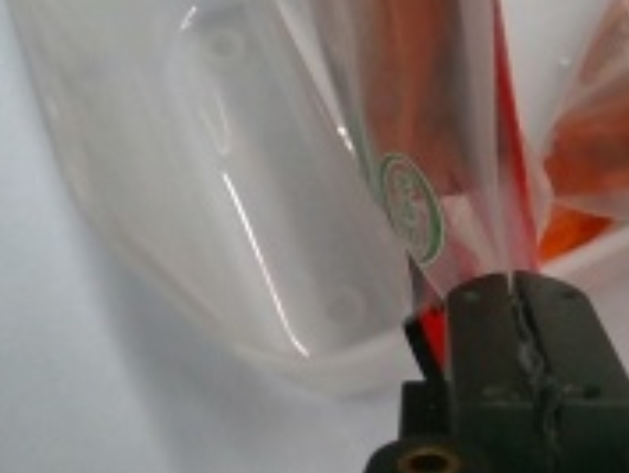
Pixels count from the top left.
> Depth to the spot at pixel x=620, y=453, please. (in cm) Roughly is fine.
about 7 cm
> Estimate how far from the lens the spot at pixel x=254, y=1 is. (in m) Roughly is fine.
about 0.24 m
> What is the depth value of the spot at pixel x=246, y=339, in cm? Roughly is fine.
about 19 cm
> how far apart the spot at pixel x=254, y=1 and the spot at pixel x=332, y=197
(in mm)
about 70 mm
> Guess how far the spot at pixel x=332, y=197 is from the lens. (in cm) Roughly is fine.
about 21 cm
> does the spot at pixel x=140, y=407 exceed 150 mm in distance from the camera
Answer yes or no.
yes
